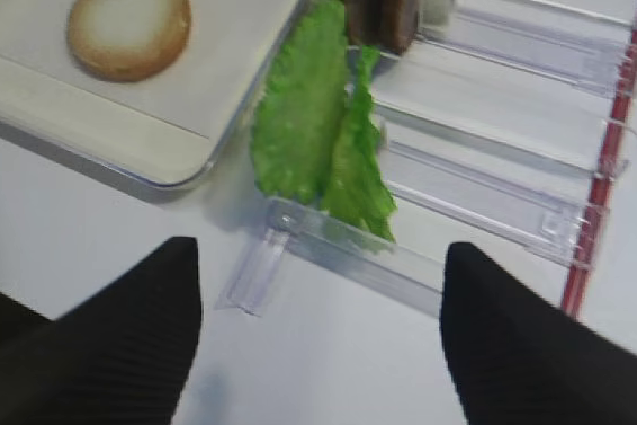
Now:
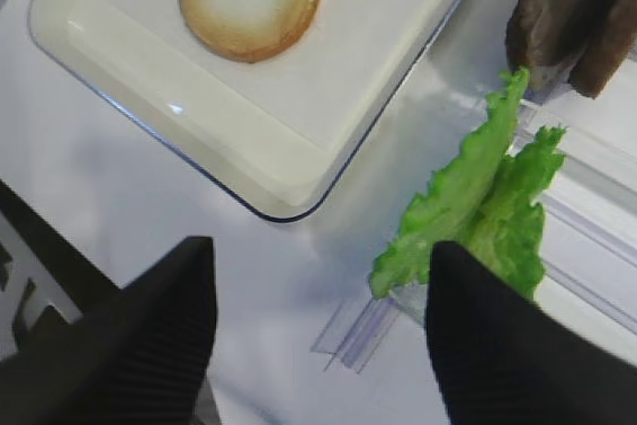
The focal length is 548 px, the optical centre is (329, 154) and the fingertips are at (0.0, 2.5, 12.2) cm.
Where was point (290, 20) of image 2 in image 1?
[166, 40]
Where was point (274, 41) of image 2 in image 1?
[153, 56]
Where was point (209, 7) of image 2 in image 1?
[95, 39]
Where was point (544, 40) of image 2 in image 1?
out of view
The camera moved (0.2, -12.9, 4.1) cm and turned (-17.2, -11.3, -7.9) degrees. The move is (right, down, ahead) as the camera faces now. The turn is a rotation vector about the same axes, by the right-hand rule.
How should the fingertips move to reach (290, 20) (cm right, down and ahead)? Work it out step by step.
Match in image 1: (166, 40)
Lens distortion: small
Corrected for the turn = (166, 40) rotated by (17.2, 11.3, 7.9) degrees = (297, -157)
Parallax in y = -157 − 20 = -177 px
Pixels from centre = -157 − 154 = -311 px
Depth = (focal length × move down − pixels from centre × move ahead) / parallax = (548 × (-12.9) − (-311) × 4.1) / (-177) = (-7069.2 − (-1275.1)) / (-177) = -5794.1 / (-177) = 32.7 cm
Right of the camera = (x − centre x) × depth / focal length = (290 − 329) × 32.7 / 548 = -2.3 cm
Down from the camera = (y − centre y) × depth / focal length = (20 − 154) × 32.7 / 548 = -8.0 cm
Offset = (right, down, depth) − fingertips = (-2.3, -8.0, 32.7) − (0.0, 2.5, 12.2) = (-2.3, -10.5, 20.5) cm
If I closed now, would that point be between the fingertips? no
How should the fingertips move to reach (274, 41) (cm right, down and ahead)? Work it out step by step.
Match in image 1: (153, 56)
Lens distortion: small
Corrected for the turn = (153, 56) rotated by (17.2, 11.3, 7.9) degrees = (282, -139)
Parallax in y = -139 − 41 = -180 px
Pixels from centre = -139 − 154 = -293 px
Depth = (focal length × move down − pixels from centre × move ahead) / parallax = (548 × (-12.9) − (-293) × 4.1) / (-180) = (-7069.2 − (-1201.3)) / (-180) = -5867.9 / (-180) = 32.6 cm
Right of the camera = (x − centre x) × depth / focal length = (274 − 329) × 32.6 / 548 = -3.3 cm
Down from the camera = (y − centre y) × depth / focal length = (41 − 154) × 32.6 / 548 = -6.7 cm
Offset = (right, down, depth) − fingertips = (-3.3, -6.7, 32.6) − (0.0, 2.5, 12.2) = (-3.3, -9.2, 20.4) cm
If I closed now, would that point be between the fingertips? no
